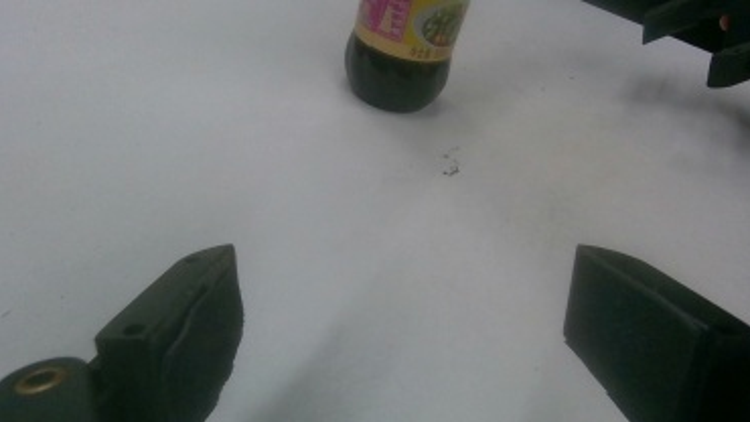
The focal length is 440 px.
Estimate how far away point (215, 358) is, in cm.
8.1
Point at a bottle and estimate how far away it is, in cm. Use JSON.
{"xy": [406, 29], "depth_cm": 23.3}
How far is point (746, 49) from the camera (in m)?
0.270
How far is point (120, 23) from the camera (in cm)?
28.2
